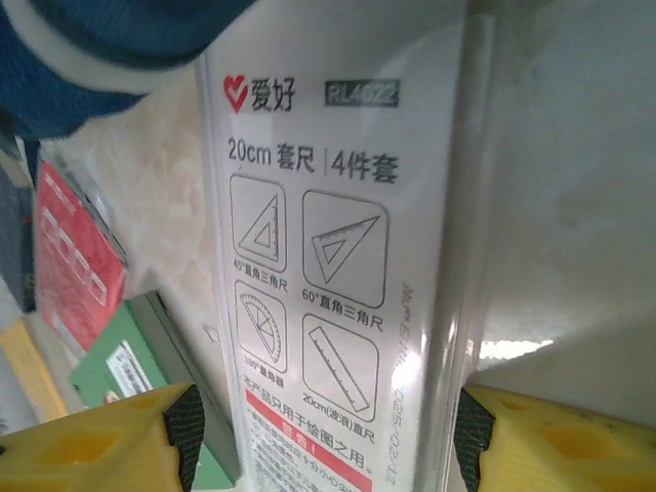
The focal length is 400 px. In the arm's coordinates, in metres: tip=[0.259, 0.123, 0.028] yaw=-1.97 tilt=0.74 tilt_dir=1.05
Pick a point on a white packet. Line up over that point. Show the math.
White packet: pixel (329, 256)
Going straight down, the gripper lands at: (363, 376)
Gap right in the picture ≈ -0.012 m
Gap up in the picture ≈ 0.029 m
Picture right, in the arm's axes = (cos(yaw), sin(yaw)) = (cos(-1.97), sin(-1.97)) = (-0.389, -0.921)
Picture up, in the arm's axes = (-sin(yaw), cos(yaw)) = (0.921, -0.389)
Move = gap right × picture right + gap up × picture up = -0.012 × (-0.389, -0.921) + 0.029 × (0.921, -0.389) = (0.031, 0.000) m
Target = tip + move = (0.259, 0.123) + (0.031, 0.000) = (0.290, 0.123) m
Distance to move = √(0.031² + 0.000²) = 0.031 m
Lined up already (within 0.02 m)? 0.031 ≥ 0.02, so no
